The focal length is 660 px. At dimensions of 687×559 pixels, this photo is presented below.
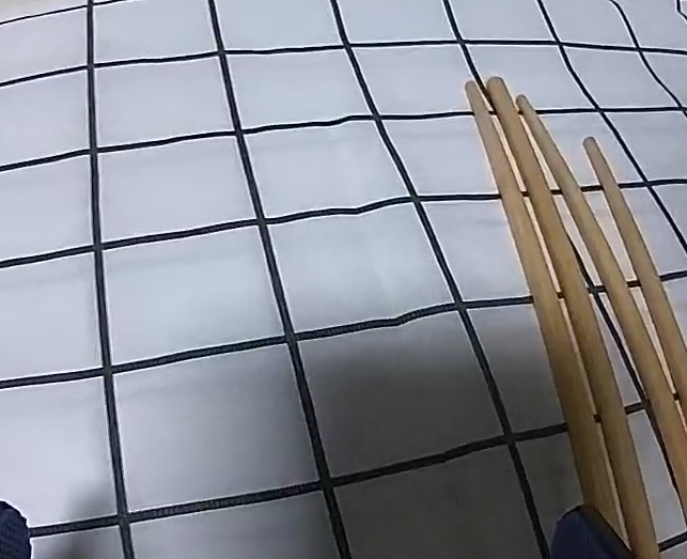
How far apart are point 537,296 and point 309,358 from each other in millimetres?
68

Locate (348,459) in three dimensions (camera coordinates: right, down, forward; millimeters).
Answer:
(2, 42, 149)

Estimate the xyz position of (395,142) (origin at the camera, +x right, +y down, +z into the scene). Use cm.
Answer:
(1.7, -4.5, 21.2)

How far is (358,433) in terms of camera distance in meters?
0.15

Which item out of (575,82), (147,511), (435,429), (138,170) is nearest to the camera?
(147,511)

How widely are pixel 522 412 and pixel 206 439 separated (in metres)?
0.08

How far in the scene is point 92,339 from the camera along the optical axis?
0.520 ft

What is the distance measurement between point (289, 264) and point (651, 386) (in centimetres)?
10.8

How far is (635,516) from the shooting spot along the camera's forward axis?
14.6 centimetres

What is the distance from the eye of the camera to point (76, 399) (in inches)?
5.85

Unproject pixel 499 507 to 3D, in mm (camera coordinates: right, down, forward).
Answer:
(38, 53, 146)

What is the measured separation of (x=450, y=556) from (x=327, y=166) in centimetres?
12.0

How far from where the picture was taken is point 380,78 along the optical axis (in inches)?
9.07

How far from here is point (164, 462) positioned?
143mm

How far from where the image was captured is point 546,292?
182 mm

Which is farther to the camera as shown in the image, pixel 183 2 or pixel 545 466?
pixel 183 2

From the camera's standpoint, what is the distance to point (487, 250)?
19.0 cm

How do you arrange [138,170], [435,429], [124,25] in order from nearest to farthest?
1. [435,429]
2. [138,170]
3. [124,25]

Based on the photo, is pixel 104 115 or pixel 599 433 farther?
pixel 104 115

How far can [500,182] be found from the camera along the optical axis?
0.677ft

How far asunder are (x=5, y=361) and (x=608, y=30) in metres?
0.28

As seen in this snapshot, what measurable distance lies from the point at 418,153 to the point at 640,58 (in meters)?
0.14

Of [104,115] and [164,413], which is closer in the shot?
[164,413]
